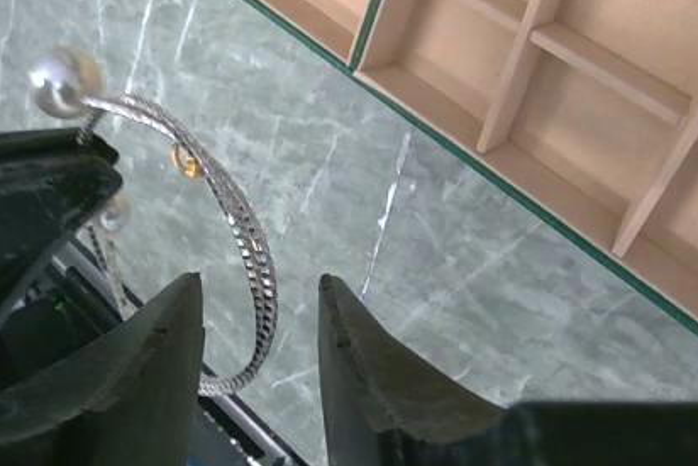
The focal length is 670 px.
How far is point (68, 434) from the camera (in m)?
0.064
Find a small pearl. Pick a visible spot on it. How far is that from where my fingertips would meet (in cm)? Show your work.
Where the fingertips would meet: pixel (258, 291), depth ≈ 14.9 cm
Small pearl: pixel (63, 77), depth ≈ 13.7 cm
Ahead = object depth − fingertip depth = 13.7 − 14.9 = -1.2 cm
Right of the fingertips ≈ -4.0 cm
Down from the fingertips ≈ -4.6 cm
Straight-line distance = √(ahead² + right² + down²) = √((-1.2)² + (-4.0)² + (-4.6)²) = 6.2 cm
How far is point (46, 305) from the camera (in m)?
0.519
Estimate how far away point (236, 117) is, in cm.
32.0
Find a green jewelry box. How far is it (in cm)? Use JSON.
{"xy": [595, 29], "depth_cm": 18.6}
